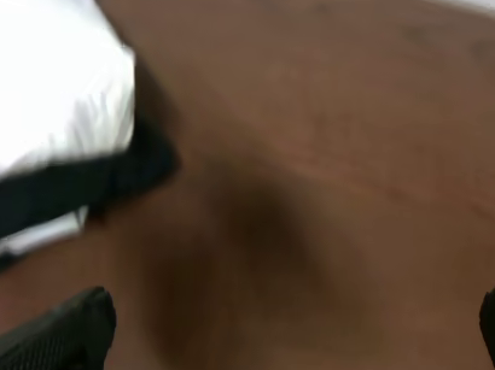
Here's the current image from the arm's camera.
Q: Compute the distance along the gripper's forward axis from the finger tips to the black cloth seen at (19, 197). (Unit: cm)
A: 9.2 cm forward.
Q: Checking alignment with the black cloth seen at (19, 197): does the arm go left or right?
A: Easy: left.
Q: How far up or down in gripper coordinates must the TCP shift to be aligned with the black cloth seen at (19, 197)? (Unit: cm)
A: You'd move 2.3 cm down.
